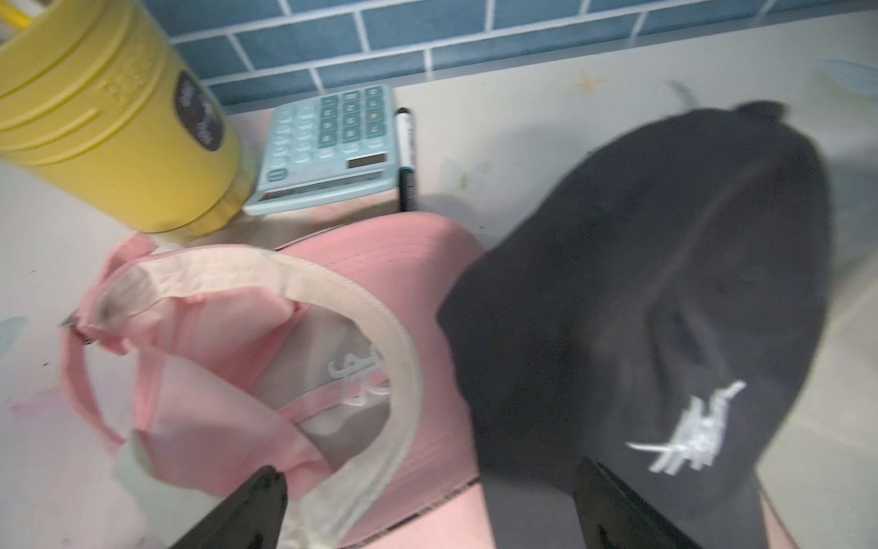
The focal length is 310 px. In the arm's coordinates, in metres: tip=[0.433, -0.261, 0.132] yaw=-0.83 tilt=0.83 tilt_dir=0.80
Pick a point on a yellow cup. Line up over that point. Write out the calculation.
Yellow cup: at (108, 119)
Going straight down, the gripper lands at: (441, 440)
Error right in the image ≈ -0.176 m
Error up in the image ≈ 0.158 m
Image right, in the arm's axes = (cos(yaw), sin(yaw)) = (cos(-0.83), sin(-0.83)) = (0.675, -0.738)
Image up, in the arm's axes = (-sin(yaw), cos(yaw)) = (0.738, 0.675)
Move = error right × image right + error up × image up = -0.176 × (0.675, -0.738) + 0.158 × (0.738, 0.675) = (-0.002, 0.237) m
New position = tip + move = (0.433, -0.261) + (-0.002, 0.237) = (0.431, -0.024) m
Length of the move = √((-0.002)² + 0.237²) = 0.237 m
Lined up before moving (within 0.02 m)? 0.237 ≥ 0.02, so no
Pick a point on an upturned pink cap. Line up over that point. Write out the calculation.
Upturned pink cap: at (361, 266)
Going straight down, the gripper lands at: (441, 440)
Error right in the image ≈ -0.054 m
Error up in the image ≈ 0.107 m
Image right, in the arm's axes = (cos(yaw), sin(yaw)) = (cos(-0.83), sin(-0.83)) = (0.675, -0.738)
Image up, in the arm's axes = (-sin(yaw), cos(yaw)) = (0.738, 0.675)
Move = error right × image right + error up × image up = -0.054 × (0.675, -0.738) + 0.107 × (0.738, 0.675) = (0.043, 0.112) m
New position = tip + move = (0.433, -0.261) + (0.043, 0.112) = (0.476, -0.149) m
Length of the move = √(0.043² + 0.112²) = 0.120 m
Lined up before moving (within 0.02 m)? 0.120 ≥ 0.02, so no
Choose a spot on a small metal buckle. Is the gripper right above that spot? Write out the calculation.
Small metal buckle: at (77, 328)
Going straight down, the gripper lands at: (441, 440)
Error right in the image ≈ -0.197 m
Error up in the image ≈ 0.058 m
Image right, in the arm's axes = (cos(yaw), sin(yaw)) = (cos(-0.83), sin(-0.83)) = (0.675, -0.738)
Image up, in the arm's axes = (-sin(yaw), cos(yaw)) = (0.738, 0.675)
Move = error right × image right + error up × image up = -0.197 × (0.675, -0.738) + 0.058 × (0.738, 0.675) = (-0.090, 0.185) m
New position = tip + move = (0.433, -0.261) + (-0.090, 0.185) = (0.343, -0.076) m
Length of the move = √((-0.090)² + 0.185²) = 0.206 m
Lined up (within 0.02 m)? 0.206 ≥ 0.02, so no
